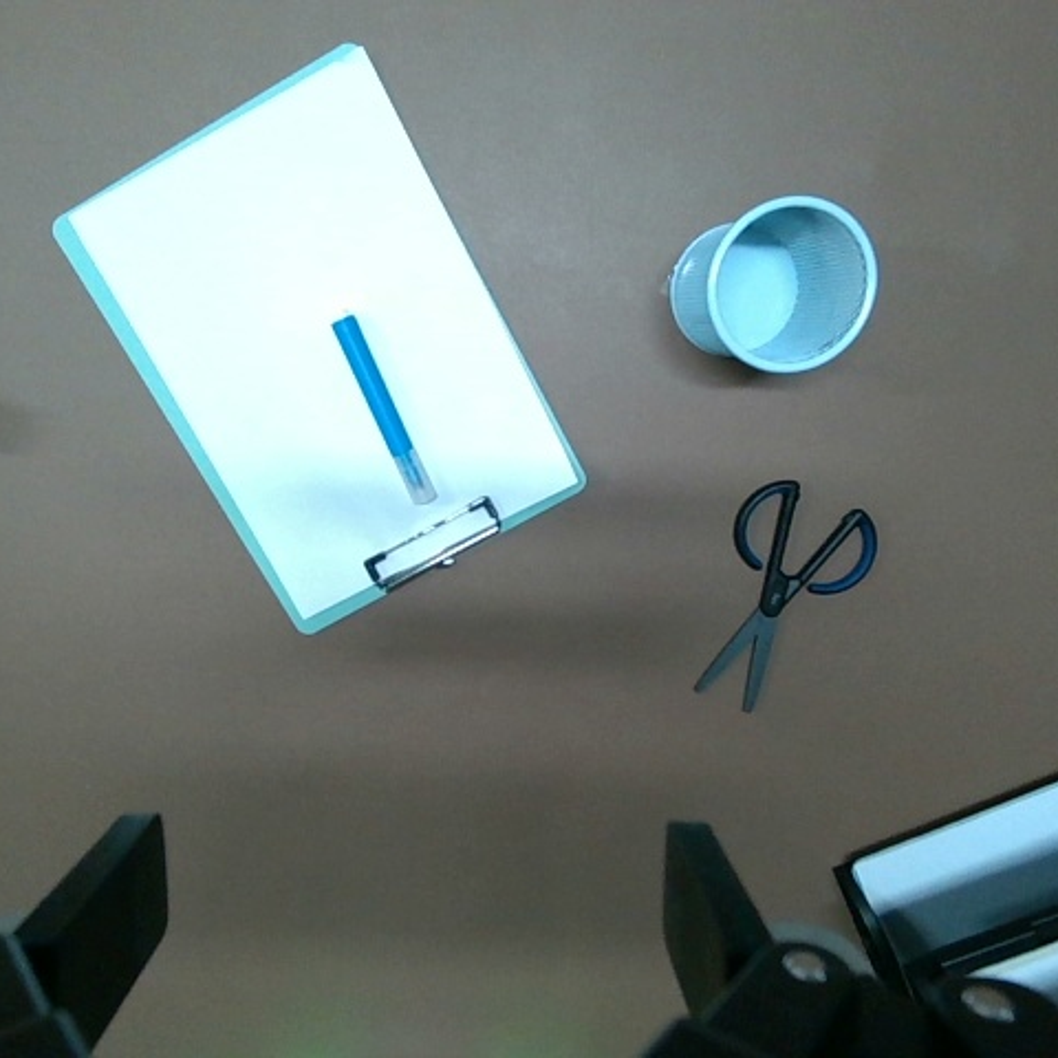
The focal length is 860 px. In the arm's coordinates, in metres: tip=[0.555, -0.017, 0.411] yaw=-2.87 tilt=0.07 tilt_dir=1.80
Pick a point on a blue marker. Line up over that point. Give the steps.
Blue marker: at (349, 331)
Going straight down, the gripper lands at: (458, 506)
Offset right in the picture: about -0.065 m
Offset up in the picture: about 0.114 m
Picture right, in the arm's axes = (cos(yaw), sin(yaw)) = (cos(-2.87), sin(-2.87)) = (-0.963, -0.268)
Picture up, in the arm's axes = (-sin(yaw), cos(yaw)) = (0.268, -0.963)
Move = offset right * picture right + offset up * picture up = -0.065 * (-0.963, -0.268) + 0.114 * (0.268, -0.963) = (0.093, -0.092) m
Goal = tip + move = (0.555, -0.017) + (0.093, -0.092) = (0.648, -0.109) m
Length of the move = sqrt(0.093^2 + (-0.092)^2) = 0.131 m
Lined up to begin with (within 0.02 m)? 0.131 >= 0.02, so no
